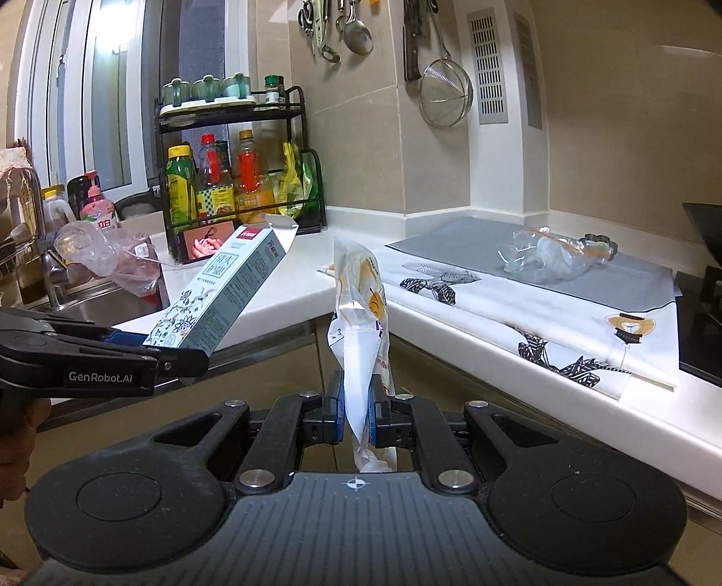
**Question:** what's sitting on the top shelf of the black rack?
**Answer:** greenish cups and a small jar

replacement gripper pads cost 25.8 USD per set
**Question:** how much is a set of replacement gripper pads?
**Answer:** 25.8 USD

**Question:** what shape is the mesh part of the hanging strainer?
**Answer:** round

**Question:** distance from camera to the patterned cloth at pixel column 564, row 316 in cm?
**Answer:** 31.4 centimeters

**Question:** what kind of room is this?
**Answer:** It's a kitchen with a white countertop and tiled walls.

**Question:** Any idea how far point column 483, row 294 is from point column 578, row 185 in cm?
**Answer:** 53.9 centimeters

